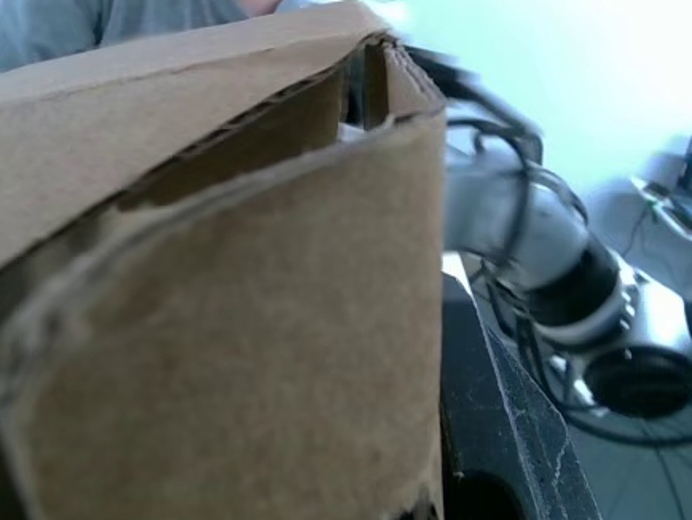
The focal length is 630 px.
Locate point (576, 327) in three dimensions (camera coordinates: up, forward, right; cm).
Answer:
(-3.9, 36.9, 13.2)

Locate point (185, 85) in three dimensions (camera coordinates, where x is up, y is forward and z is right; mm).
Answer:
(17, 59, -15)

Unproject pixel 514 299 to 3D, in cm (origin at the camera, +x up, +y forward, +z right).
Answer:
(-2.2, 36.9, 9.7)

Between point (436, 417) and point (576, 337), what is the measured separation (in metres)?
0.33

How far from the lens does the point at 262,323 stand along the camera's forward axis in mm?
53

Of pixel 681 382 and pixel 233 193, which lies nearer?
pixel 233 193

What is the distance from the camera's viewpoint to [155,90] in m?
0.06

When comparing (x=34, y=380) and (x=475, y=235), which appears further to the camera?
(x=475, y=235)

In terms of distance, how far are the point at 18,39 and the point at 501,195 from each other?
0.75 meters

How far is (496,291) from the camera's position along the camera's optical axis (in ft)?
1.24

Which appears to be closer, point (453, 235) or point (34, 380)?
point (34, 380)

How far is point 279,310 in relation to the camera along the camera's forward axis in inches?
2.14

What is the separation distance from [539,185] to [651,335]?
0.399 feet

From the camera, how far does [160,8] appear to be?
0.81 metres

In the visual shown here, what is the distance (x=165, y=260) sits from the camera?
4.8 cm

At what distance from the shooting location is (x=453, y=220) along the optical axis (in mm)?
317

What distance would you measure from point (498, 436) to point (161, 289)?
0.04 m

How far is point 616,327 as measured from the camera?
14.51 inches

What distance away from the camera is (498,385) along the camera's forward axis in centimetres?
6.8
